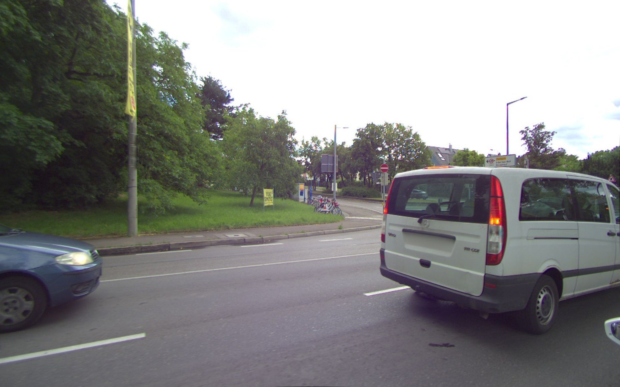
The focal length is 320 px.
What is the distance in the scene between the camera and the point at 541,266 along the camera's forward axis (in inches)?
139

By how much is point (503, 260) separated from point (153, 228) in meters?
11.8

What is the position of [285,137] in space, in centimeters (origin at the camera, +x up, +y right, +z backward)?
(443, -211, -2521)

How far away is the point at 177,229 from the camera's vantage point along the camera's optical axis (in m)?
12.4

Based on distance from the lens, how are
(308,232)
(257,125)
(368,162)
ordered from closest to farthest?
1. (308,232)
2. (257,125)
3. (368,162)

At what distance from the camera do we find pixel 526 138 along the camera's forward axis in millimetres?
50262

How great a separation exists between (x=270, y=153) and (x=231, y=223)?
386 inches

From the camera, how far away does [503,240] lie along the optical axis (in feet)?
10.6

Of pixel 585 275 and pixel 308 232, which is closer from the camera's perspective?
pixel 585 275

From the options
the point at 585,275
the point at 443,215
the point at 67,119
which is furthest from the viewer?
the point at 67,119

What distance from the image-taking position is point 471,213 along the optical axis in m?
3.37

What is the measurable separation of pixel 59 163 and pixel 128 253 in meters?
9.57

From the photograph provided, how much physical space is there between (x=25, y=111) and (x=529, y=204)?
12857 millimetres

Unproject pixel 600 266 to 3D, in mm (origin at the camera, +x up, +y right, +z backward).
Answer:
(-928, 3921, -4325)

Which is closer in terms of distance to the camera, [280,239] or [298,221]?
[280,239]

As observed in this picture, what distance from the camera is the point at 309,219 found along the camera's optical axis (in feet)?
55.3

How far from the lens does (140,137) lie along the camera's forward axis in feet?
45.0

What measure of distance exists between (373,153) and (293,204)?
2808 cm

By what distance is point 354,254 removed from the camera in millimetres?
8276

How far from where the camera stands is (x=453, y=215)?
140 inches

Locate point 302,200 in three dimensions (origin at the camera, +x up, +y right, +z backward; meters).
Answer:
(-0.41, -0.93, -29.86)

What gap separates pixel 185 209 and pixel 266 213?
208 inches

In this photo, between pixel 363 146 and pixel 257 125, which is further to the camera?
pixel 363 146
